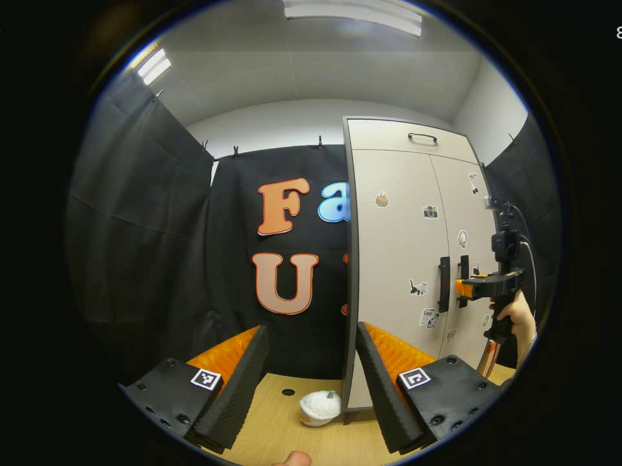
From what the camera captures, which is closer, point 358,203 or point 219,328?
point 358,203

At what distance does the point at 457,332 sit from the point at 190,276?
1.26 metres

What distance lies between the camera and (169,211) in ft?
3.04

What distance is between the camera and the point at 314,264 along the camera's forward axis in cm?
98.7

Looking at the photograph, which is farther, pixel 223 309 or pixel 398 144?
pixel 223 309

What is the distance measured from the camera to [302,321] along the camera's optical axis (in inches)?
36.86

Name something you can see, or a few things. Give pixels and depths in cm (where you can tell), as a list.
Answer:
- shoe cabinet (397,193): 49.7 cm
- light wooden floor (277,427)

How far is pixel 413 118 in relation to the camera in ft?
6.26

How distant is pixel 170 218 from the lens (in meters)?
0.94

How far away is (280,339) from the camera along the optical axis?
926 mm

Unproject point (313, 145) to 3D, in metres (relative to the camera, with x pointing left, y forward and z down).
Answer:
(-0.019, 1.197, -0.623)

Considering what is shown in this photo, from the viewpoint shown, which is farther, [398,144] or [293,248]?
[293,248]

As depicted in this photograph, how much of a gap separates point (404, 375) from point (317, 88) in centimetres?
279.1

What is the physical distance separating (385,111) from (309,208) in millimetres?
1976

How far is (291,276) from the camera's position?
39.62 inches

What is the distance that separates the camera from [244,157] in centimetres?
130.0

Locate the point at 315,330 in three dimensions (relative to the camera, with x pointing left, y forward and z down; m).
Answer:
(-0.025, 0.910, 0.542)

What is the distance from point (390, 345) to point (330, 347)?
94.8cm
